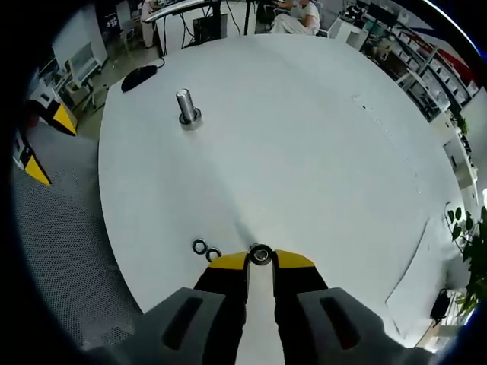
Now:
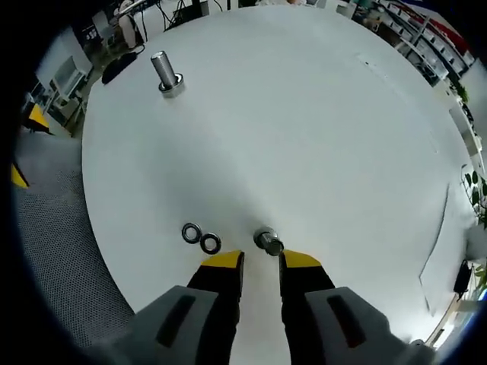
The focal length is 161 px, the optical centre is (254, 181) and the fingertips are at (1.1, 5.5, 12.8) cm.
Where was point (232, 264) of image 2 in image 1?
[238, 266]
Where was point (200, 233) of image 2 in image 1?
[206, 247]
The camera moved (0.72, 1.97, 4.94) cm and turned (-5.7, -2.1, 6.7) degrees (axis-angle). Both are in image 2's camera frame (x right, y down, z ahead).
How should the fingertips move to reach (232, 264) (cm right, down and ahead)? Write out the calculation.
Match in image 1: (238, 266)
Lens distortion: too large to triangulate
Estimated depth ~ 8.4 cm
Right of the camera ~ -1.3 cm
Down from the camera ~ 4.8 cm
From the fingertips = (right, down, depth) - fingertips = (-1.3, 4.8, 8.4) - (1.1, 5.5, 12.8) = (-2.4, -0.7, -4.4) cm
Would closing now pinch that exact spot? maybe
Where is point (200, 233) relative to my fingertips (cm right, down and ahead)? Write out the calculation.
Match in image 1: (206, 247)
Lens distortion: small
With the camera's turn undone = (206, 247) rotated by (5.7, 2.1, -6.7) degrees = (221, 233)
Parallax in x = 221 - 200 = 21 px
Pixels from centre = 221 - 254 = -33 px
Depth = (focal length * move right - pixels from centre * move ahead) / parallax = (161 * 0.72 - (-33) * 4.94) / 21 = (115.92 - (-163.02)) / 21 = 278.94 / 21 = 13.3 cm
Right of the camera ~ -4.8 cm
Down from the camera ~ 4.7 cm
From the fingertips = (right, down, depth) - fingertips = (-4.8, 4.7, 13.3) - (1.1, 5.5, 12.8) = (-5.9, -0.8, 0.5) cm
Would closing now pinch that exact spot? no
